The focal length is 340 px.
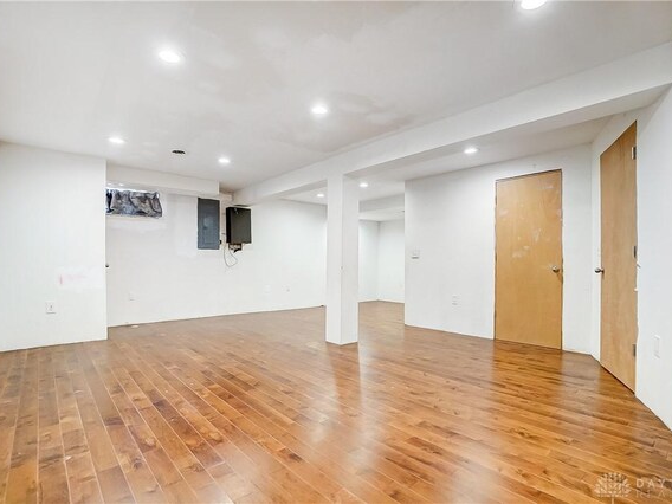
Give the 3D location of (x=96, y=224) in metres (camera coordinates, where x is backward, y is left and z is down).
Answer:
(-4.73, 3.21, -0.37)

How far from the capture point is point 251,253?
726 cm

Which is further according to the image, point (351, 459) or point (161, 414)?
point (161, 414)

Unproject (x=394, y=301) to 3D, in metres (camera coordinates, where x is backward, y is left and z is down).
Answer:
(-9.10, -1.57, 1.31)

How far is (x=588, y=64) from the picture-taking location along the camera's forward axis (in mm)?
2279

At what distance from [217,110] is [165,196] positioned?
359 centimetres

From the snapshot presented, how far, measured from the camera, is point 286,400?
2650 millimetres

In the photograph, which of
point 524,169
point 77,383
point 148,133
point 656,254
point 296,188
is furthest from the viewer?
point 296,188

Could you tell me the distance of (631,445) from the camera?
1912mm

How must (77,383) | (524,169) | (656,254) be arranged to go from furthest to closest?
(524,169), (77,383), (656,254)

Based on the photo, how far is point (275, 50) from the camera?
7.32 ft

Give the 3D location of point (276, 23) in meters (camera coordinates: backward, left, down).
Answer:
(-1.97, 0.34, -1.30)

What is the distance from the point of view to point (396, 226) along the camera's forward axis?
928cm

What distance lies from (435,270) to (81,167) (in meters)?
5.17

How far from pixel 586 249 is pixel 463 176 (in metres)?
1.89

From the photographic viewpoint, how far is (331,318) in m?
4.49

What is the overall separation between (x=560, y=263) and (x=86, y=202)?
6.14m

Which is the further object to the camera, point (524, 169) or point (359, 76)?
point (524, 169)

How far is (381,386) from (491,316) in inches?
99.5

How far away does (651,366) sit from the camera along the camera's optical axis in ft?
7.70

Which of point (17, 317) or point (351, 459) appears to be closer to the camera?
point (351, 459)

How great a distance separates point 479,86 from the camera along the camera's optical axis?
263cm

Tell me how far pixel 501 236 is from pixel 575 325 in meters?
1.41
